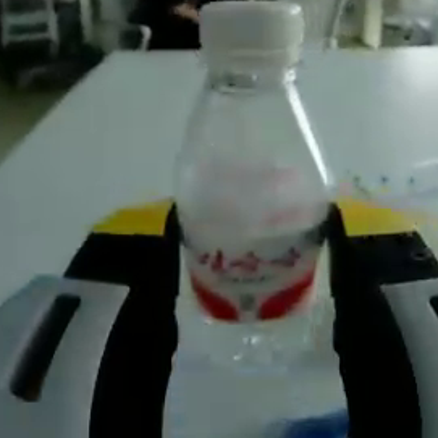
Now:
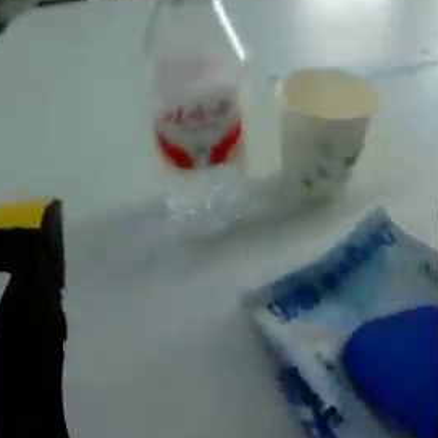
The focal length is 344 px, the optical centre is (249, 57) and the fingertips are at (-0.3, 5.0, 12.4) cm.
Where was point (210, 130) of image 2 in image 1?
[265, 282]
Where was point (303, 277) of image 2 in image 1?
[322, 423]
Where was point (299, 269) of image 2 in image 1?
[322, 415]
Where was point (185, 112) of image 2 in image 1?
[227, 258]
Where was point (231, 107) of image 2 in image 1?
[302, 255]
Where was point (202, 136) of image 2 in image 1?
[252, 288]
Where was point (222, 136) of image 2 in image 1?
[281, 289]
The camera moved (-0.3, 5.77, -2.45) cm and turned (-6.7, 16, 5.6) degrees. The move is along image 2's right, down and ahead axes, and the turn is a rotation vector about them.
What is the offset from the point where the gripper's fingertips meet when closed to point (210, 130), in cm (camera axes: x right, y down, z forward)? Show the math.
Match in image 1: (265, 282)
Lens distortion: too large to triangulate
Depth by eye ≈ 16.7 cm
Right of the camera = (x - centre x) * depth / focal length = (210 - 249) * 16.7 / 344 = -1.9 cm
Down from the camera = (y - centre y) * depth / focal length = (130 - 57) * 16.7 / 344 = 3.5 cm
Offset = (right, down, depth) - fingertips = (-1.9, 3.5, 16.7) - (-0.3, 5.0, 12.4) = (-1.6, -1.5, 4.3) cm
If I closed now, would that point be between the fingertips? no
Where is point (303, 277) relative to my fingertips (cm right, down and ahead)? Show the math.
Match in image 1: (322, 423)
Lens distortion: too large to triangulate
Depth by eye ≈ 14.8 cm
Right of the camera ≈ 2.7 cm
Down from the camera ≈ 11.2 cm
Offset = (right, down, depth) - fingertips = (2.7, 11.2, 14.8) - (-0.3, 5.0, 12.4) = (3.0, 6.2, 2.4) cm
If I closed now, would that point be between the fingertips? no
